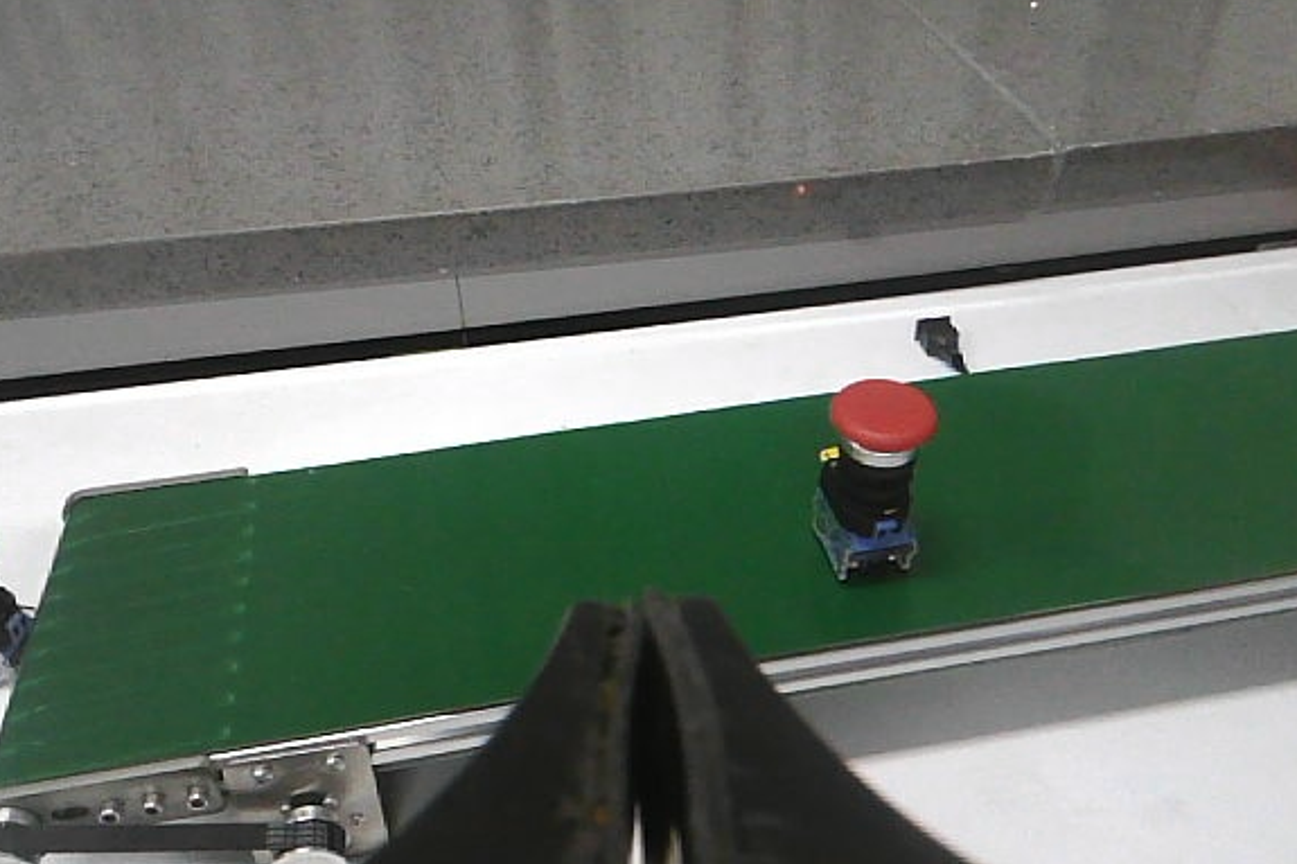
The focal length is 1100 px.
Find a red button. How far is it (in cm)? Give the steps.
Pixel: (883, 413)
Edge pixels: (831, 416), (937, 416)
Span in pixels = 937 − 831 = 106 px
Real span ≈ 3.8 cm
Distance = focal length × real span / span in pixels = 1100 × 3.8 / 106 = 39.4 cm
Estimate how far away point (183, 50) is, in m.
0.84
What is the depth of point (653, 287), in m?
0.69
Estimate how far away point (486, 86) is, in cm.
77.1
